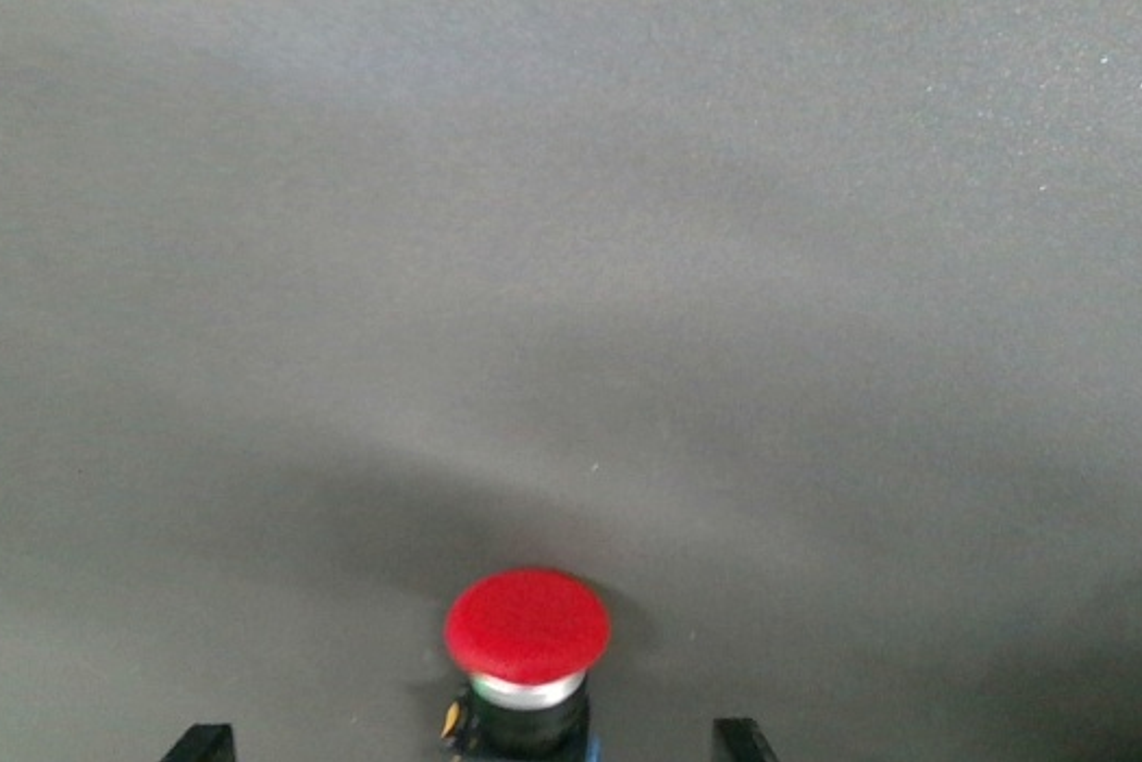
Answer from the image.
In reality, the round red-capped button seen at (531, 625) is 0.04 m wide.
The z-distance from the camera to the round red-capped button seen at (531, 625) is 0.20 m.
